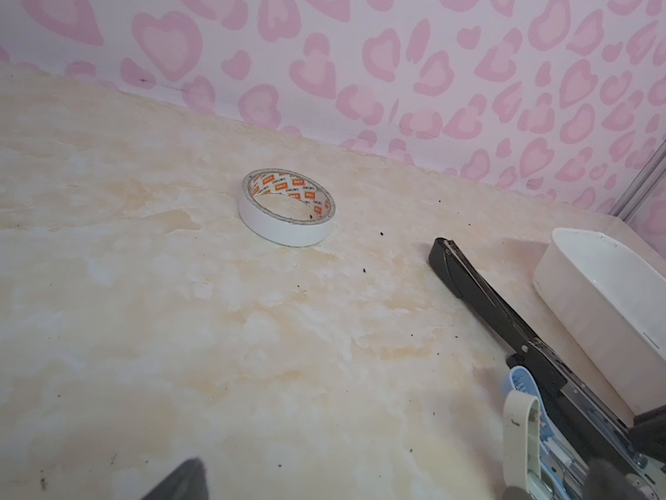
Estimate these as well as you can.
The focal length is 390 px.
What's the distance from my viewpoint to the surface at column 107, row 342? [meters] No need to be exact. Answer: 0.26 meters from the camera.
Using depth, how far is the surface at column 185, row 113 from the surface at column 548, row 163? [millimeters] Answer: About 622 millimeters, straight-line.
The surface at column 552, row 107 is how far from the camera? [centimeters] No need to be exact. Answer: That's 64 centimeters.
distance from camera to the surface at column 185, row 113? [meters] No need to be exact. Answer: The camera is 0.51 meters from the surface at column 185, row 113.
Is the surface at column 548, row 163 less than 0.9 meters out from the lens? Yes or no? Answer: yes
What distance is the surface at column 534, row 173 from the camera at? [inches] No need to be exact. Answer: 28 inches, roughly.
